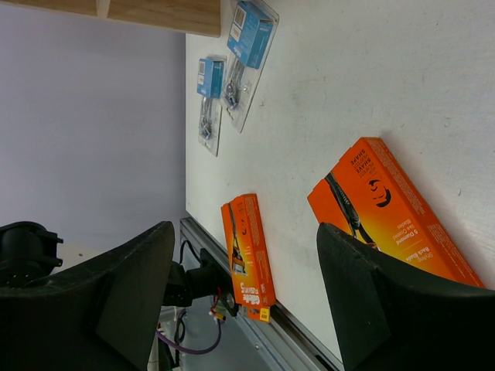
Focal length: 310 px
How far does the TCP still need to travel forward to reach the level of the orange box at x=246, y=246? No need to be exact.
About 0.16 m.

